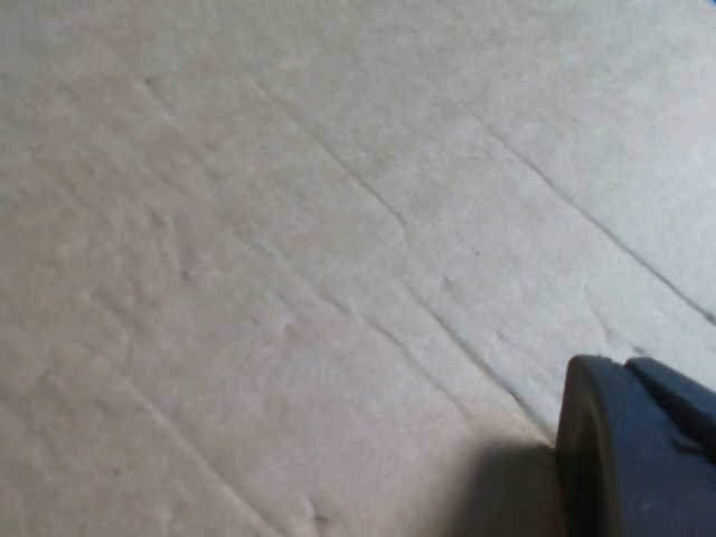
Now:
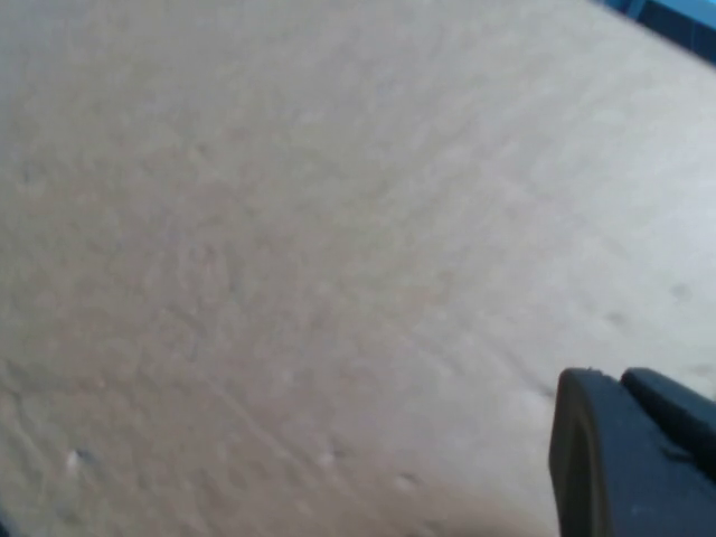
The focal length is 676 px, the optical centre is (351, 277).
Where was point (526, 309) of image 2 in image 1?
[595, 246]
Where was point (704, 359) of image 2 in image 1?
out of view
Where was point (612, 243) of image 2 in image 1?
[687, 179]
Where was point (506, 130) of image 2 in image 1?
[559, 31]
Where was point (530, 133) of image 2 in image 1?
[587, 39]
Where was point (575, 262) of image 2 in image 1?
[648, 196]
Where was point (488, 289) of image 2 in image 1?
[548, 216]
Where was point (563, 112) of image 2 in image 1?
[621, 22]
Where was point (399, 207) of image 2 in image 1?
[436, 101]
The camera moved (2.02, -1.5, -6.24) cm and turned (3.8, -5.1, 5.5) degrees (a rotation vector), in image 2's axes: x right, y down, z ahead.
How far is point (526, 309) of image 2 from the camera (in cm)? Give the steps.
In image 1: (595, 246)
Lens distortion: small
Without the rotation = (595, 246) rotated by (-3.8, 5.1, -5.5) degrees = (663, 263)
Shift in x = 663 − 526 = 137 px
Pixels from centre = 663 − 351 = 312 px
Depth = (focal length × move right − pixels from centre × move ahead) ÷ shift = (676 × 2.02 − 312 × (-6.24)) ÷ 137 = (1365.52 − (-1946.88)) ÷ 137 = 3312.4 ÷ 137 = 24.2 cm
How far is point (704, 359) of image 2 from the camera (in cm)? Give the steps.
In image 1: out of view, so can't triangulate
Depth by eye ≈ 23.9 cm
